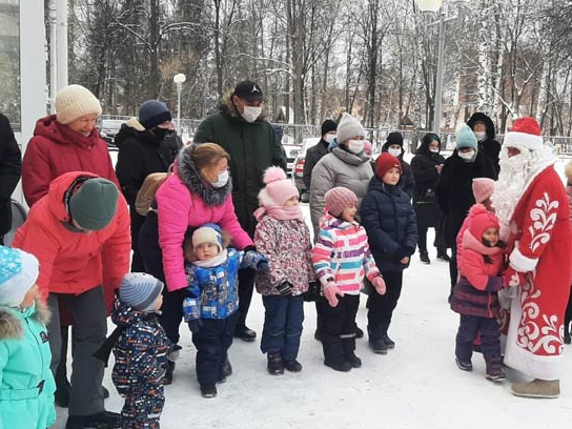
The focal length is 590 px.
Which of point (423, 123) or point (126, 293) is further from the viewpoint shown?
point (423, 123)

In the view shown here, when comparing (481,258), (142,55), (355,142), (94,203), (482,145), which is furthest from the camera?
(142,55)

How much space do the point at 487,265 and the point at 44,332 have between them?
311 cm

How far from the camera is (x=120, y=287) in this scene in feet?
10.9

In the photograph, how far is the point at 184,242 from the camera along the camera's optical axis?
13.7ft

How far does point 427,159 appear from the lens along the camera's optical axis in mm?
8690

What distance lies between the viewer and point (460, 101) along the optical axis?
38325 mm

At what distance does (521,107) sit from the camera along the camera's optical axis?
42.9 meters

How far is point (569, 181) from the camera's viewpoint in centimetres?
520

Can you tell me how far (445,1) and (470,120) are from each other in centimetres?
2186

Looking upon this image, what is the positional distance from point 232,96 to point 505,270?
8.46 ft

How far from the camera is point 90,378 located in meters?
3.58

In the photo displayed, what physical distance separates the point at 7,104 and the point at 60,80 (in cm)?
317

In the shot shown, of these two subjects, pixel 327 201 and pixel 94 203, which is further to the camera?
pixel 327 201

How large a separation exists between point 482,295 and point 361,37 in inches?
1308

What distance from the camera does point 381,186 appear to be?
4.99 metres

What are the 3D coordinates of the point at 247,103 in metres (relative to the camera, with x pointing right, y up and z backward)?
(-0.31, 0.90, -4.84)

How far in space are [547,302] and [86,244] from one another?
123 inches

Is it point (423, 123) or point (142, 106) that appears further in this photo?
point (423, 123)

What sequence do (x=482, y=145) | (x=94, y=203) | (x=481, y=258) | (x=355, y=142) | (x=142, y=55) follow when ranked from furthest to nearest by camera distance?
(x=142, y=55)
(x=482, y=145)
(x=355, y=142)
(x=481, y=258)
(x=94, y=203)

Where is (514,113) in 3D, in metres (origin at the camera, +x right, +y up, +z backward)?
(12.44, 5.53, -31.60)

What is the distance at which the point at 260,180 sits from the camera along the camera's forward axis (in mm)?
5018

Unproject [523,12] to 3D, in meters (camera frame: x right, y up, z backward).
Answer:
(13.16, 11.25, -32.24)
